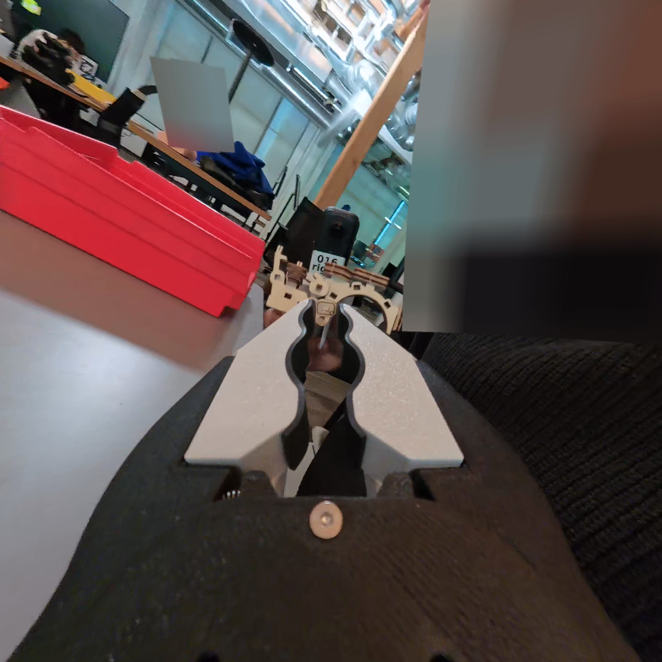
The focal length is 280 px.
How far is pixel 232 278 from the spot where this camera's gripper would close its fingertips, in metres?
0.26

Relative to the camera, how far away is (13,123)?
0.30 m

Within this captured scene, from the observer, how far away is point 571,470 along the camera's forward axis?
6.55 inches

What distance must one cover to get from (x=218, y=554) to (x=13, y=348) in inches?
9.73

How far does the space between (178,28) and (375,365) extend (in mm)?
7305

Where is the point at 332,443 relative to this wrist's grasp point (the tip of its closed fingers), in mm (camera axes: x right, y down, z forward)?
(1, 122, 114)

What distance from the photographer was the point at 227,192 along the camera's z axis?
1486mm

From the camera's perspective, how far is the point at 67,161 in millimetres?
294

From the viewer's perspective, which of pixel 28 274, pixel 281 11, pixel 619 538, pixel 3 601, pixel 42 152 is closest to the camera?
pixel 3 601

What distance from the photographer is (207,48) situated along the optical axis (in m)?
4.84

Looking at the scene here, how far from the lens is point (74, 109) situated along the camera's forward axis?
2.79 meters

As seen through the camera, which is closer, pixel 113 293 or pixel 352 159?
pixel 113 293

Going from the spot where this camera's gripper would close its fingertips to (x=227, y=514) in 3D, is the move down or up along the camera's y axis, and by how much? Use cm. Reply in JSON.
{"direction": "down", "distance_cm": 4.8}

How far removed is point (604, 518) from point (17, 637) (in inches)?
10.26

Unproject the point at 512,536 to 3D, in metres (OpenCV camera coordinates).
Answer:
(0.034, 0.038, 0.052)

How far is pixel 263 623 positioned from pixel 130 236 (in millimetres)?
407

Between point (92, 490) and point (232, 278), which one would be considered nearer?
point (92, 490)

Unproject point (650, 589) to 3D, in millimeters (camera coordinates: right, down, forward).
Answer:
(142, 115, 124)

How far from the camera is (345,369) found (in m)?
0.36

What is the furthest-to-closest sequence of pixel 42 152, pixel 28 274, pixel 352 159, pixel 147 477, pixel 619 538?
1. pixel 352 159
2. pixel 42 152
3. pixel 28 274
4. pixel 619 538
5. pixel 147 477

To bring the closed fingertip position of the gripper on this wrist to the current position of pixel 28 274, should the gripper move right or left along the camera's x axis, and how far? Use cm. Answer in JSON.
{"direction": "left", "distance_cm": 27.9}

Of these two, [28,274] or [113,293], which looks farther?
[113,293]

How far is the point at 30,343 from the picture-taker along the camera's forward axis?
0.20m

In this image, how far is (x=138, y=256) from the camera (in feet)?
1.14

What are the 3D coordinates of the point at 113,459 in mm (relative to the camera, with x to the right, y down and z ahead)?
(-132, 78, 169)

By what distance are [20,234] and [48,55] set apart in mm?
3767

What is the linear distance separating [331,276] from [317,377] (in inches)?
81.37
